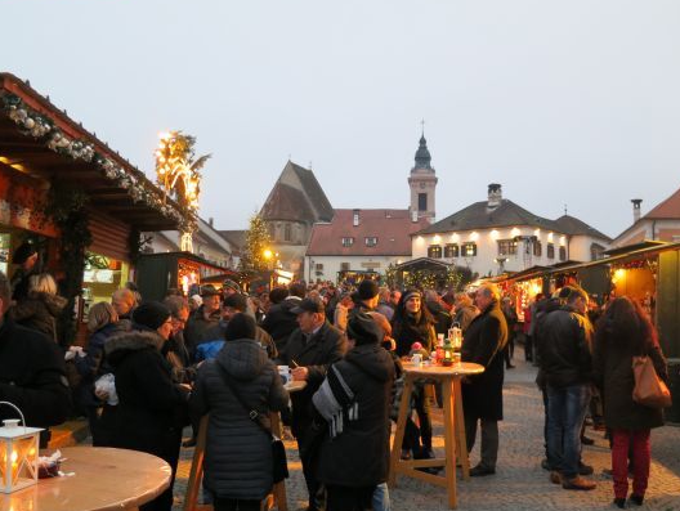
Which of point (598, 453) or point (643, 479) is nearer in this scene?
point (643, 479)

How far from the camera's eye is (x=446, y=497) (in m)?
5.70

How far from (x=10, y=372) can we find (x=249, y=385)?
1.34 meters

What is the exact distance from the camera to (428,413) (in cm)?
666

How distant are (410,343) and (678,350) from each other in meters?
5.92

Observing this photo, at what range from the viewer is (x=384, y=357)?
3.89 metres

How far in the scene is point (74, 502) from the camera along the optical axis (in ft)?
7.61

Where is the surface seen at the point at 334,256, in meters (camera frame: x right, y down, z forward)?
(-0.70, 0.18, 75.88)

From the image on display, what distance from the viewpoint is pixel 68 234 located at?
959 cm

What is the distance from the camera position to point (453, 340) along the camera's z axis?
741 cm

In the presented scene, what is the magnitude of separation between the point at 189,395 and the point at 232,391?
36 centimetres

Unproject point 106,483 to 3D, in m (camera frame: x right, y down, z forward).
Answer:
(-0.99, 0.97, 2.57)

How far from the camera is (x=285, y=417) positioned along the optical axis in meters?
5.30

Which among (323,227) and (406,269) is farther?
(323,227)

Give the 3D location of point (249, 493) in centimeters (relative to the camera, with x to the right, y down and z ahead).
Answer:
(-55, 144, 363)

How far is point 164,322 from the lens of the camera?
435 centimetres

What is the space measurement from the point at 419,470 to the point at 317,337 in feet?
7.52

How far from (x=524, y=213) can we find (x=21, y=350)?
66.4 metres

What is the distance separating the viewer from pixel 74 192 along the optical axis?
9.13 meters

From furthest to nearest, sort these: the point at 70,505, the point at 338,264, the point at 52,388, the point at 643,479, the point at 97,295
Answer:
1. the point at 338,264
2. the point at 97,295
3. the point at 643,479
4. the point at 52,388
5. the point at 70,505

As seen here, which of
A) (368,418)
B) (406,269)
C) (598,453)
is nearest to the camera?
(368,418)

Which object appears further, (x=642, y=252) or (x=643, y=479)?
(x=642, y=252)

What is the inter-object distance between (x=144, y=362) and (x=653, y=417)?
4394 mm
